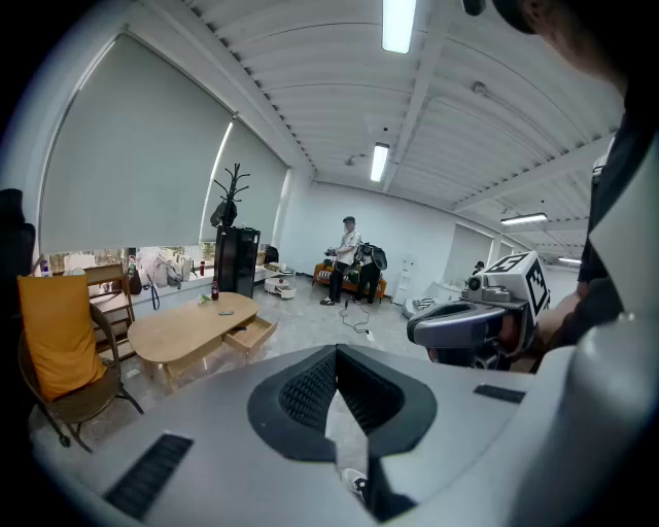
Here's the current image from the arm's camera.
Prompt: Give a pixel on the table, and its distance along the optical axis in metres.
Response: column 195, row 321, 0.80 m

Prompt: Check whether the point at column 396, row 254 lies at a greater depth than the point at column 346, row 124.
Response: Yes.

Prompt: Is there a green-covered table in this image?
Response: No.

